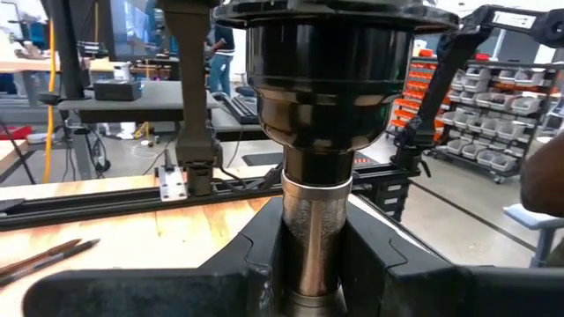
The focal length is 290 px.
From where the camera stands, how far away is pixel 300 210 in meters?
0.077

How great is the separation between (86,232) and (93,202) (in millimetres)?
81

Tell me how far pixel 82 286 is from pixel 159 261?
1.243 ft

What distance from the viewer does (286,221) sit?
8.2cm

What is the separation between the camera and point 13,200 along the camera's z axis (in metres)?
0.421

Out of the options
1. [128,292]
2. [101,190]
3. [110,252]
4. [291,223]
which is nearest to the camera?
[128,292]

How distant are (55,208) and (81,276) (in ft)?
1.680

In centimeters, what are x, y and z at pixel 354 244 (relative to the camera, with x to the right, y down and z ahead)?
(1.8, 2.2, 7.5)

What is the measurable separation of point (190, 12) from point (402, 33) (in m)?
0.438

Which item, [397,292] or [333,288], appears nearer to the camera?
[397,292]

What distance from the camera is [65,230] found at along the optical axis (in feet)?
1.276

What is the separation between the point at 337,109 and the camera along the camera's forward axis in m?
0.063

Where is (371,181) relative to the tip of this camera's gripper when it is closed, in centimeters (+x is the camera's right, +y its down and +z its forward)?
(19.5, 2.8, 56.3)

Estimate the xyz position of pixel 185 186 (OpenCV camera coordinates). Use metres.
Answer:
(-0.181, 0.045, 0.523)

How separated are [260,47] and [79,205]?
0.502 meters

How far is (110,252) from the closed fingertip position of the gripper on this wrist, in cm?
36.4

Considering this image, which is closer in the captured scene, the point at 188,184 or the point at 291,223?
the point at 291,223

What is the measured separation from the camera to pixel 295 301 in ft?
0.270

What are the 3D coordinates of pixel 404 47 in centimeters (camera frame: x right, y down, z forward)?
(2.6, -2.5, 6.3)

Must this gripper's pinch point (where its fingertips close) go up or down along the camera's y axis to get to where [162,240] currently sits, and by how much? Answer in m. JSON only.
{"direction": "down", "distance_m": 0.093}

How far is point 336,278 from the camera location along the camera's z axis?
84 millimetres

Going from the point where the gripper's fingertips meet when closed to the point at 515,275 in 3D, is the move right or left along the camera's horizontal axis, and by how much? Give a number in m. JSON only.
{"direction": "right", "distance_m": 0.019}

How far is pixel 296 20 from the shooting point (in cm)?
5.8

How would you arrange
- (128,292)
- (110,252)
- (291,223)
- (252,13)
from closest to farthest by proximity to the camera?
1. (128,292)
2. (252,13)
3. (291,223)
4. (110,252)

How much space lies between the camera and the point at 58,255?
0.349 meters
